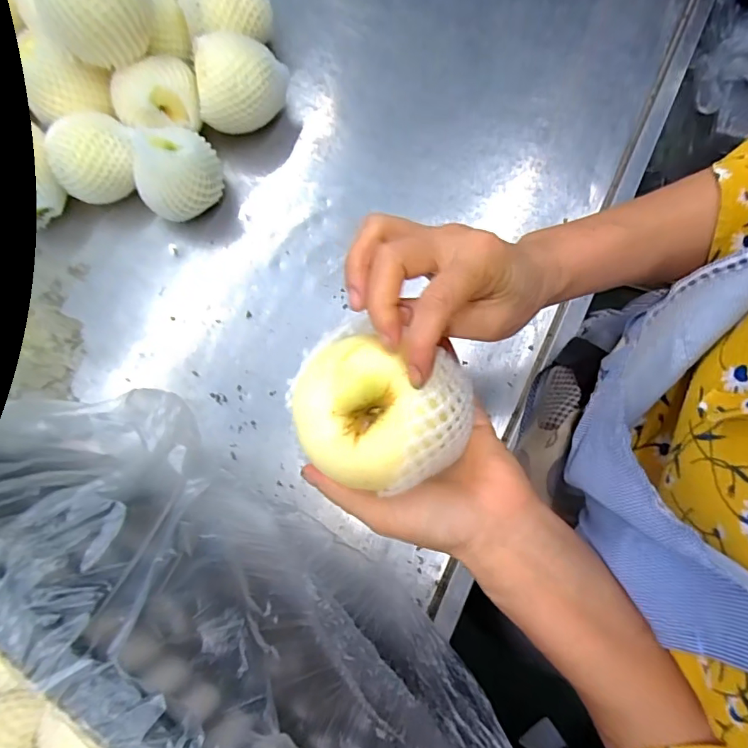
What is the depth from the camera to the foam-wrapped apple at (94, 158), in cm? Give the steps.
Edges: (91, 112), (91, 204)
Physical size across the view ≈ 9.8 cm
Size in the image = 204 - 112 = 92 px
Focal length ≈ 480 px
Distance = focal length * physical size / size in the image = 480 * 9.8 / 92 = 51.1 cm
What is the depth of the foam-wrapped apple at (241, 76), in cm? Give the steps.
Edges: (237, 33), (237, 134)
Physical size across the view ≈ 11.1 cm
Size in the image = 134 - 33 = 101 px
Distance = focal length * physical size / size in the image = 480 * 11.1 / 101 = 52.8 cm
